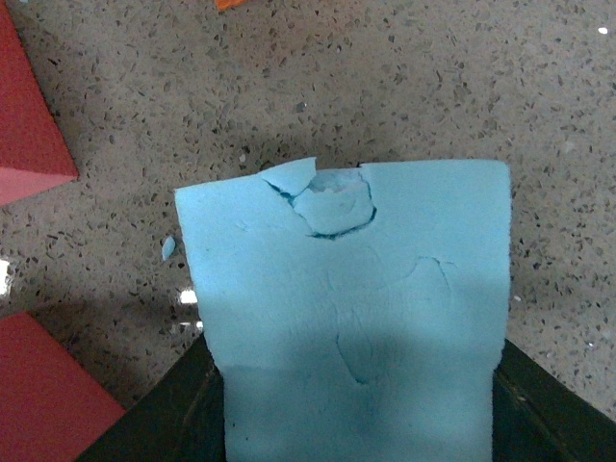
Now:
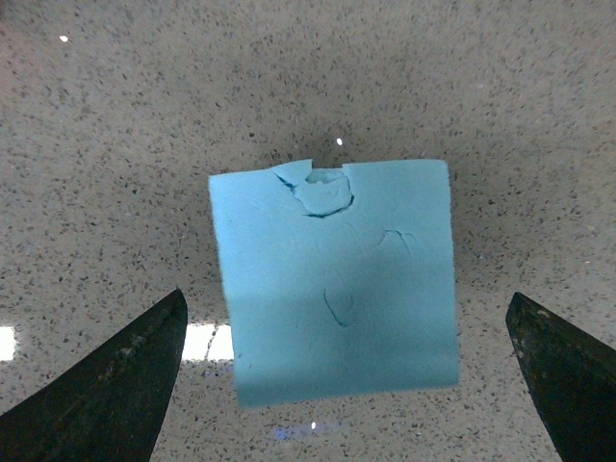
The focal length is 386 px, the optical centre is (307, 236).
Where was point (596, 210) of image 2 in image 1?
out of view
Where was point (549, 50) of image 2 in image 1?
out of view
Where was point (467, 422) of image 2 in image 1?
out of view
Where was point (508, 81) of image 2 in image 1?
out of view
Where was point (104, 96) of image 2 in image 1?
[523, 108]
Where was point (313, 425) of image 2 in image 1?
out of view
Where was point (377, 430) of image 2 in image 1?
out of view
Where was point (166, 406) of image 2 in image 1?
on the gripper
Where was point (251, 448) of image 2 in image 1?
out of view
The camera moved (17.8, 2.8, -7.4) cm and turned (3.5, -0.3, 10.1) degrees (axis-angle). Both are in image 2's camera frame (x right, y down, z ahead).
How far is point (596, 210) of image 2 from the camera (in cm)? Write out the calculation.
Match in image 1: out of view, so can't triangulate
Estimated depth ≈ 22.1 cm
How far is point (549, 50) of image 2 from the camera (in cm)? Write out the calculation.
Match in image 1: out of view, so can't triangulate
Estimated depth ≈ 22.5 cm
